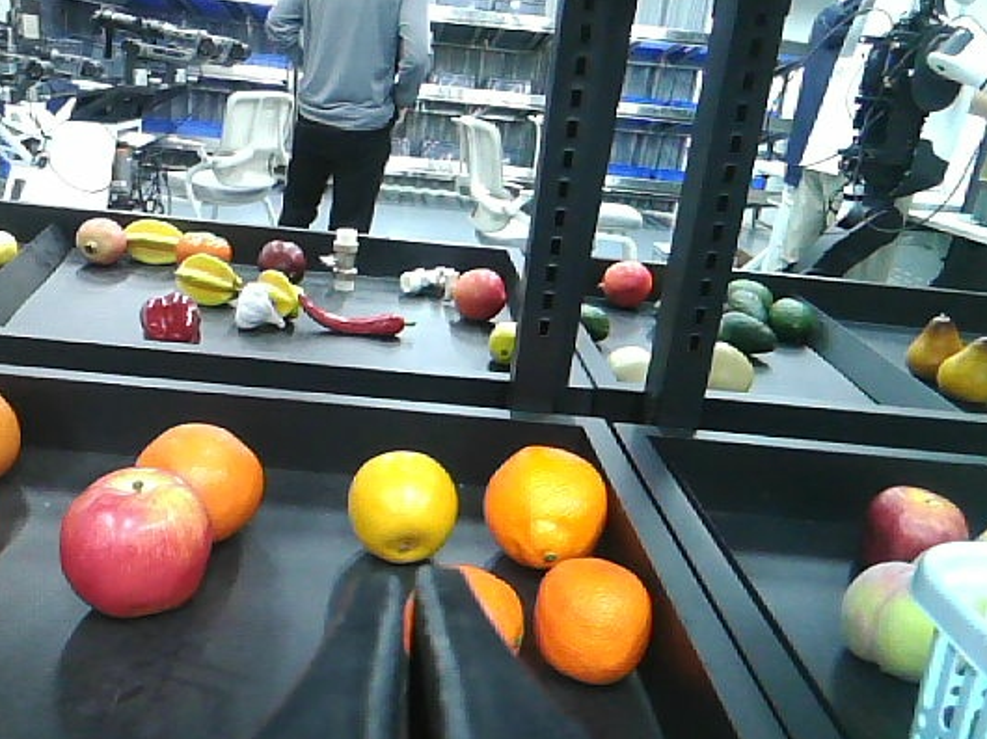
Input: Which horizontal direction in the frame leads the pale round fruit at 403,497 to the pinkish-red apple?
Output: left
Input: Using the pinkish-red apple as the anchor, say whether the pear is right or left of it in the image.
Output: right
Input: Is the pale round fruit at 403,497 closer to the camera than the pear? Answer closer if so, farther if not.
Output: closer
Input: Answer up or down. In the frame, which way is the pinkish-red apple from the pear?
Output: down
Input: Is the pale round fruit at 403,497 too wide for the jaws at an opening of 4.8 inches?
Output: no
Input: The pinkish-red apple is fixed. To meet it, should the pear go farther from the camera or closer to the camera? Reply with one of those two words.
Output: closer
